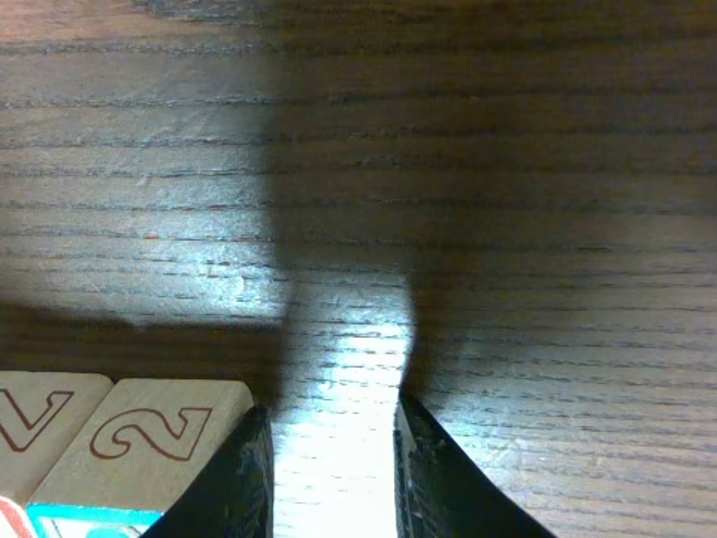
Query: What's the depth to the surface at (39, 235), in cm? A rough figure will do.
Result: The surface at (39, 235) sits about 8 cm away.
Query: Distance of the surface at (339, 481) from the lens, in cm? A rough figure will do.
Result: It's 10 cm away.
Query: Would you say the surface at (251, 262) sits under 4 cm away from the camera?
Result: No.
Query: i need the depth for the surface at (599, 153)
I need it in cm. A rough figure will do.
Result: Close to 7 cm.
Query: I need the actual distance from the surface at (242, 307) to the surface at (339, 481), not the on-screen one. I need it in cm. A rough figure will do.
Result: approx 5 cm
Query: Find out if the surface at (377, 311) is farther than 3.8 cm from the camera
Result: Yes.
